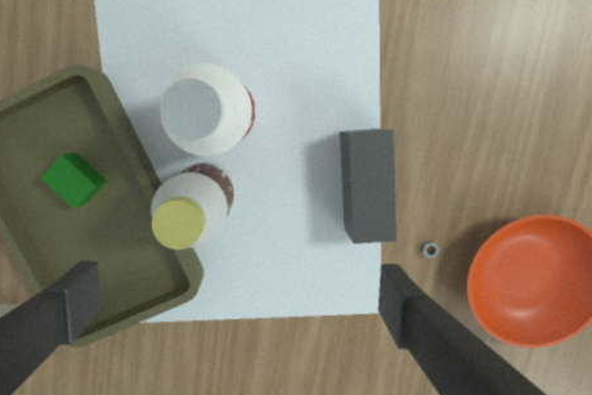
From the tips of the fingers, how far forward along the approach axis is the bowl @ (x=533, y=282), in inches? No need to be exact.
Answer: 7 inches in the pointing direction.
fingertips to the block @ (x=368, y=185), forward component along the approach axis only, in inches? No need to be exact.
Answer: 6 inches more.
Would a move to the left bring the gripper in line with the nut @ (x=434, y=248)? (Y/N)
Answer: N
